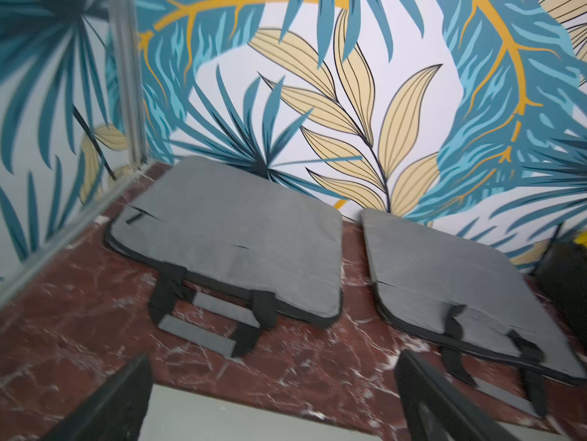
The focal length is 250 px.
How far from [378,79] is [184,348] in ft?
1.784

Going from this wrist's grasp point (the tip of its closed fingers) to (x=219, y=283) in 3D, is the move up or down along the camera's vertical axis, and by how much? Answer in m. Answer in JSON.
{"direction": "down", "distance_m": 0.040}

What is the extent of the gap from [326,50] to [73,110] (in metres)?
0.460

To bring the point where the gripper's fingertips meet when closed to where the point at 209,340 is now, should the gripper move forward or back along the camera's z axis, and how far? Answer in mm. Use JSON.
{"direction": "forward", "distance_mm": 234}

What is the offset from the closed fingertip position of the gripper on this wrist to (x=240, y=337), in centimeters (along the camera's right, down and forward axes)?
(-6.9, 10.5, 25.2)

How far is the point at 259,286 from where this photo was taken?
0.375 m

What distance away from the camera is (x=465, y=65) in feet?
1.558

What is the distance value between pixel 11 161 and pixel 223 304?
0.353 meters

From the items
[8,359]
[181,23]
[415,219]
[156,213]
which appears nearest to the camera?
[8,359]

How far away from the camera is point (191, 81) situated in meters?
0.503

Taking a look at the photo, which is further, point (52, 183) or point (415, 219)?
point (415, 219)

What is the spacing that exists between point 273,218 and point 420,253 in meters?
0.343

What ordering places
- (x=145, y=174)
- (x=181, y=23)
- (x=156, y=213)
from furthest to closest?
(x=145, y=174) → (x=181, y=23) → (x=156, y=213)

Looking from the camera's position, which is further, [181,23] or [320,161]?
[320,161]

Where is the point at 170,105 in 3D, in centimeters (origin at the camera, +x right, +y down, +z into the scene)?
(-27.9, -24.2, 53.2)

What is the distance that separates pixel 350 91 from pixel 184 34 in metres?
0.338

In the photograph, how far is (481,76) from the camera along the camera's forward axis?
0.484m

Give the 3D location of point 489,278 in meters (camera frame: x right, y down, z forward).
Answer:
(0.437, 0.122, 0.592)

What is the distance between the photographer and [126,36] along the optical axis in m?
0.441

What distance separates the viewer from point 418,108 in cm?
52.0

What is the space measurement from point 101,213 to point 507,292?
84.2 cm

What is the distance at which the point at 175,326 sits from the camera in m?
0.327

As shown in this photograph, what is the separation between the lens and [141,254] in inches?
14.27

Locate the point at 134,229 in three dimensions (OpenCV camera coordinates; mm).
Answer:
(-261, 14, 382)

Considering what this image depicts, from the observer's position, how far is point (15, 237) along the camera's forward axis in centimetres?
34.4

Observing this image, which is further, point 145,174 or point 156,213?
point 145,174

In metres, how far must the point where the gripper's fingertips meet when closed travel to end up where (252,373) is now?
0.273
